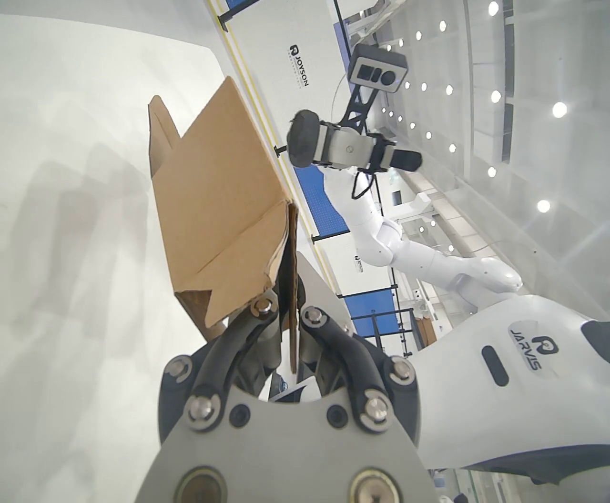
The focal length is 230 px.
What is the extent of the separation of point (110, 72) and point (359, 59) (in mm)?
290

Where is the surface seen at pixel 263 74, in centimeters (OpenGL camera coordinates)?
(-30.5, 200.3, -244.7)

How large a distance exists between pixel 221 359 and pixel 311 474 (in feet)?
0.13

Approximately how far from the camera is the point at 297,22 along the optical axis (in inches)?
83.88

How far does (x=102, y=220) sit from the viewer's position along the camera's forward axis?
209 mm

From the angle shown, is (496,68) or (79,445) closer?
(79,445)

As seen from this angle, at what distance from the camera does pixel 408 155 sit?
272 millimetres

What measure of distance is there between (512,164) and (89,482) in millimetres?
5519

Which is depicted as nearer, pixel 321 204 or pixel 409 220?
pixel 321 204

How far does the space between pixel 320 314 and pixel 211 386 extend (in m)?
0.04

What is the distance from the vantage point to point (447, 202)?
536.7cm

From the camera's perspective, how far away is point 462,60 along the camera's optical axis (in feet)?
12.61

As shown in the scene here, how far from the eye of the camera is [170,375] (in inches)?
2.74

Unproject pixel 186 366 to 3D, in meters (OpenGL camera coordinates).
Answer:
(-0.034, -0.036, -0.073)

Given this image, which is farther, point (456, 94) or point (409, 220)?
point (409, 220)

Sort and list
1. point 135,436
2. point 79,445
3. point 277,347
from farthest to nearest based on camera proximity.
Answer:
point 135,436, point 79,445, point 277,347

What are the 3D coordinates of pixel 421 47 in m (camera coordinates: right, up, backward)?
(2.865, 4.569, -4.665)

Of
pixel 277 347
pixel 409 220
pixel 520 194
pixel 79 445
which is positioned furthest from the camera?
pixel 409 220

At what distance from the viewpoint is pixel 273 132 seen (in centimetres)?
281.1

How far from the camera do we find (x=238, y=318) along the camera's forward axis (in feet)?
0.29

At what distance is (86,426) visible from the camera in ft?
0.51

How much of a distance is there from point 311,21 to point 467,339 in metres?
3.00

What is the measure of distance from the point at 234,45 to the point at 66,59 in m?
2.99
